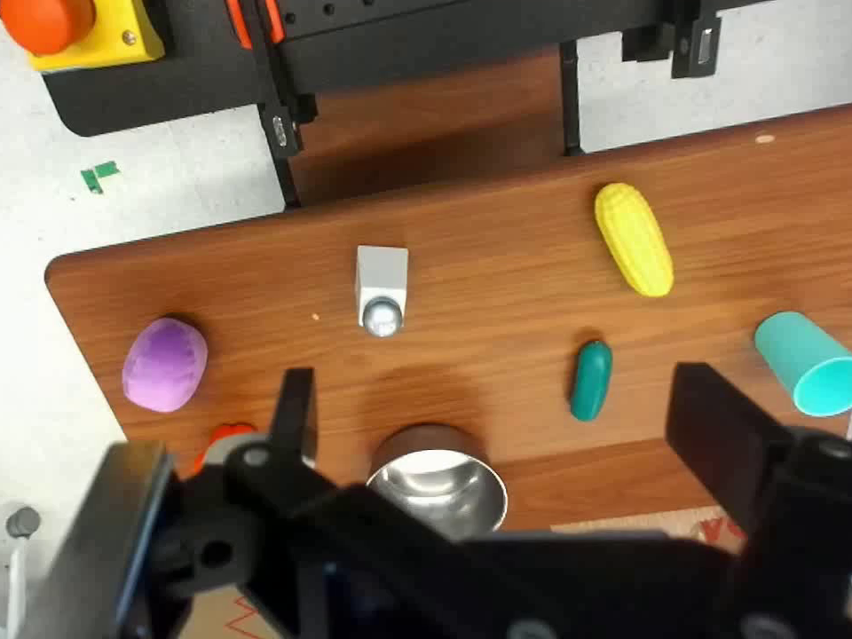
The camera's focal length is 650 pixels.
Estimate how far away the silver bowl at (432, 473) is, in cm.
59.4
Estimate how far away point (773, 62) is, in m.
1.04
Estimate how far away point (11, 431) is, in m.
1.55
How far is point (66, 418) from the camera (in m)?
1.53
